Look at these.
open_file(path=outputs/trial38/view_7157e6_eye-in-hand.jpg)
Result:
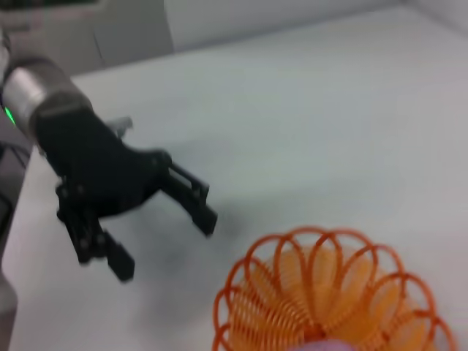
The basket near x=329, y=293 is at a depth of 300mm.
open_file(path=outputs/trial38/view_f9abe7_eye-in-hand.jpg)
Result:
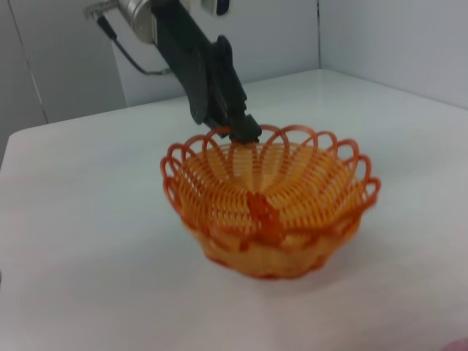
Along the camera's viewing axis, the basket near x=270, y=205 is 366mm out.
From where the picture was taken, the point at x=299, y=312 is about 286mm away.
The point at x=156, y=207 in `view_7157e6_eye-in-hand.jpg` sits 424mm from the camera.
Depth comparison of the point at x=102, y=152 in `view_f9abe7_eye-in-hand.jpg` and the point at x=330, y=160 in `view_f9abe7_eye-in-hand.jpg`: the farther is the point at x=102, y=152 in `view_f9abe7_eye-in-hand.jpg`.
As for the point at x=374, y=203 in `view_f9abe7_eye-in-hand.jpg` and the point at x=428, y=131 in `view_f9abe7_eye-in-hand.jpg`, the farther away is the point at x=428, y=131 in `view_f9abe7_eye-in-hand.jpg`.
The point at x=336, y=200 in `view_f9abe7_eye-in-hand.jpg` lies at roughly 343mm from the camera.
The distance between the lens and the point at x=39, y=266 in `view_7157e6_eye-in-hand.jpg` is 385mm.
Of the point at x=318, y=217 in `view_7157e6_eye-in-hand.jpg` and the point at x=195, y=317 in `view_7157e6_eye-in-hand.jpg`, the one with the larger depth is the point at x=318, y=217 in `view_7157e6_eye-in-hand.jpg`.
